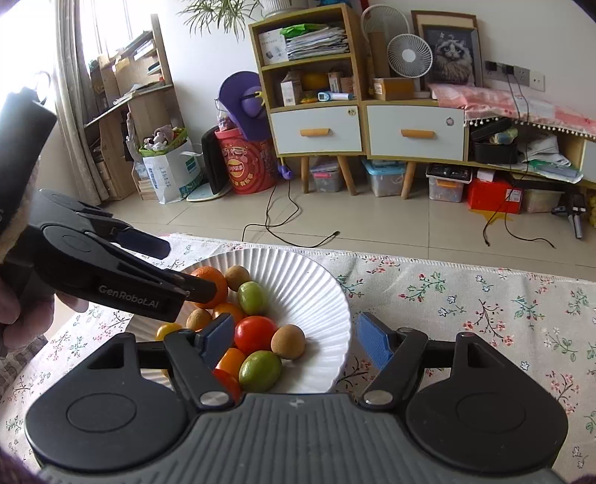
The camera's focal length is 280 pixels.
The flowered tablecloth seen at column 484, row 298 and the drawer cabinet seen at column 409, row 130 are 818 mm apart.
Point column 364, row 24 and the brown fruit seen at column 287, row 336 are 1201 mm apart.
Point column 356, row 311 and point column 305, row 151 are 949 mm apart.
